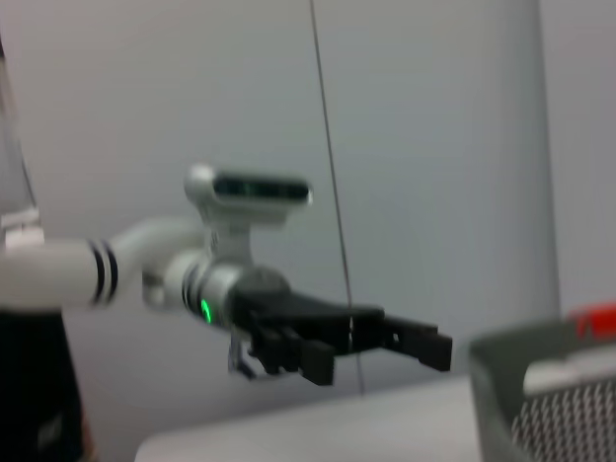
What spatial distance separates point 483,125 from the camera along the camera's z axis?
79.0 centimetres

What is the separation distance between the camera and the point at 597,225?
2.416 feet

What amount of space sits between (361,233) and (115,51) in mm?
392

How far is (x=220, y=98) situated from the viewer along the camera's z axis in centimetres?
77.2

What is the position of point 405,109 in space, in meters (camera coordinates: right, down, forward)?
(0.127, -0.159, 0.782)

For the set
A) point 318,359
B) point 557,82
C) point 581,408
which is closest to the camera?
point 318,359

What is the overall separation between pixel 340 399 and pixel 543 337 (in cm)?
42.0

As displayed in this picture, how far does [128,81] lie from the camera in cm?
76.5

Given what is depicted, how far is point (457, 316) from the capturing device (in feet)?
2.781

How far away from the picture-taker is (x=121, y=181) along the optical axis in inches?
31.03

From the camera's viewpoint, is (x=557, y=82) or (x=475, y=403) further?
(x=557, y=82)

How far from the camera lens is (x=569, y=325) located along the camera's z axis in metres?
0.503

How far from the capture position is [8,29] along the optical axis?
74.8cm

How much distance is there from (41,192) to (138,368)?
0.273 metres

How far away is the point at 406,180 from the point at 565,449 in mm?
395

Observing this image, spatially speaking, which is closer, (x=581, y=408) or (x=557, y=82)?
(x=581, y=408)

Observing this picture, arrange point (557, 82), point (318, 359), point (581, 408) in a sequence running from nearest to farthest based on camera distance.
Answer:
point (318, 359)
point (581, 408)
point (557, 82)

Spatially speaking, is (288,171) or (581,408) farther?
(288,171)

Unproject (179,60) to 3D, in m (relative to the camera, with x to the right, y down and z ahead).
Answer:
(-0.163, -0.215, 0.762)

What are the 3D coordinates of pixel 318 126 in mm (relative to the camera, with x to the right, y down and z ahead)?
(14, -136, 782)

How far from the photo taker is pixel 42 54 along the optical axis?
2.479 ft

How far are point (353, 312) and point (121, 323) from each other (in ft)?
1.624

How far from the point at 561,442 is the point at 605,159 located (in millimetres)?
348
